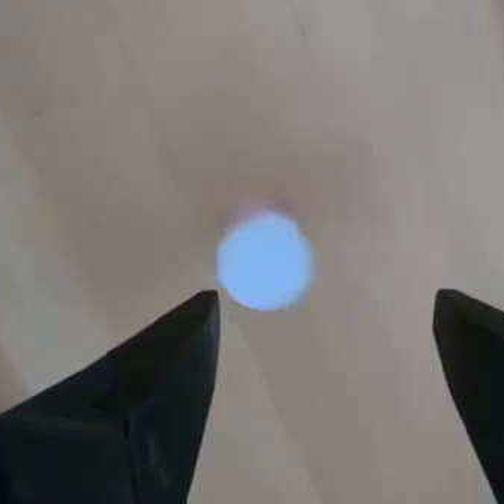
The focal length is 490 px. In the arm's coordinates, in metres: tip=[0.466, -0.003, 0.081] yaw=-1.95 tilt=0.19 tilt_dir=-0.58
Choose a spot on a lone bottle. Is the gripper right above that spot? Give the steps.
Lone bottle: pixel (266, 263)
Where the gripper would land: (310, 280)
Error right in the picture: about -0.013 m
Error up in the picture: about 0.006 m
Picture right, in the arm's axes = (cos(yaw), sin(yaw)) = (cos(-1.95), sin(-1.95)) = (-0.370, -0.929)
Picture up, in the arm's axes = (-sin(yaw), cos(yaw)) = (0.929, -0.370)
Move = error right * picture right + error up * picture up = -0.013 * (-0.370, -0.929) + 0.006 * (0.929, -0.370) = (0.010, 0.010) m
New position = tip + move = (0.466, -0.003) + (0.010, 0.010) = (0.476, 0.007) m
Length of the move = sqrt(0.010^2 + 0.010^2) = 0.014 m
Lined up (within 0.02 m)? 0.014 < 0.02, so yes
